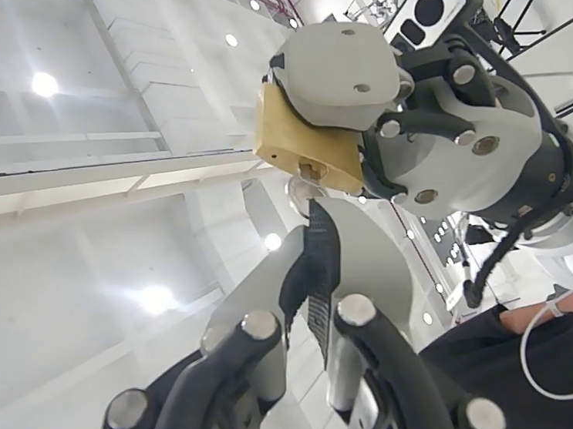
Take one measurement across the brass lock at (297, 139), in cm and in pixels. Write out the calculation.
Real size ≈ 5.8 cm
Endpoints: (255, 113), (362, 180)
Apparent size = √((362 − 255)² + (180 − 113)²) = 126 px
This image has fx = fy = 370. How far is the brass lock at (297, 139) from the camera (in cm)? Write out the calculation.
Depth = focal length × real size ÷ apparent size = 370 × 5.8 ÷ 126 = 17.0 cm
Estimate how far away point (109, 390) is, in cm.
279.2
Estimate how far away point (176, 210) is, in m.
3.92
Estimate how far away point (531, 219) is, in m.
0.23
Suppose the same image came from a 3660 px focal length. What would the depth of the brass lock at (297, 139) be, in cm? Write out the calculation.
Depth = focal length × real size ÷ apparent size = 3660 × 5.8 ÷ 126 = 168.5 cm
